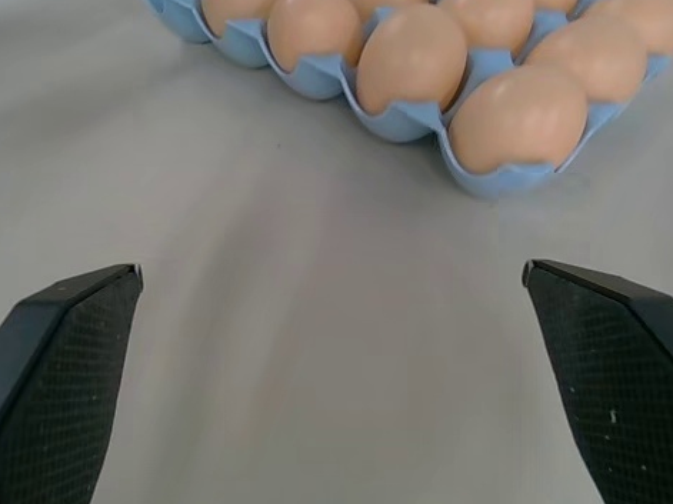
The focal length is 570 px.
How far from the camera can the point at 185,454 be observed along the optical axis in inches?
5.78

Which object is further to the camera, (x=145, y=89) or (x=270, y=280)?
(x=145, y=89)

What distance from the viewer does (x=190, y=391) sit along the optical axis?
0.530 ft

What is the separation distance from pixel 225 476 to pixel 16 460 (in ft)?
0.300

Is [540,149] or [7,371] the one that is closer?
[7,371]

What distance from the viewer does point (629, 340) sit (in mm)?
75

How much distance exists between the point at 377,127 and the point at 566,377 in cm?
15.7

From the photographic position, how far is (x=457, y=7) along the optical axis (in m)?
0.242

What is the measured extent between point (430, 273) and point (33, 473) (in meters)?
0.148

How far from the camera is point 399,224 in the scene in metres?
0.210

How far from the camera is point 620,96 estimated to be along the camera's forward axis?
0.220 m

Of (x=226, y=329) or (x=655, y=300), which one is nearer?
(x=655, y=300)

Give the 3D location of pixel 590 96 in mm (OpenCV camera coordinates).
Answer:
(97, -60, 218)

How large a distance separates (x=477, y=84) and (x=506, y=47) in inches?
1.23

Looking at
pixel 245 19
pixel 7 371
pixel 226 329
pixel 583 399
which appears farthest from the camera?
pixel 245 19

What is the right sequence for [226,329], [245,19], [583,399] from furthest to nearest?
[245,19] > [226,329] > [583,399]

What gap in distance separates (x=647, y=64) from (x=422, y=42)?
4.05 inches

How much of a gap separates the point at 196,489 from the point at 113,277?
7.3 cm

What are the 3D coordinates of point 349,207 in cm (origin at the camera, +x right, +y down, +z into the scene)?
(0.4, -1.7, 21.7)

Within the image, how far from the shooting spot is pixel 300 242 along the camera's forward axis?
0.666ft

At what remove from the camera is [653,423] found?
70 mm

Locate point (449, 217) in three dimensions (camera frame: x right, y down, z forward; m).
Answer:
(0.042, -0.013, 0.213)

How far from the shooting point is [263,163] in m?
0.236
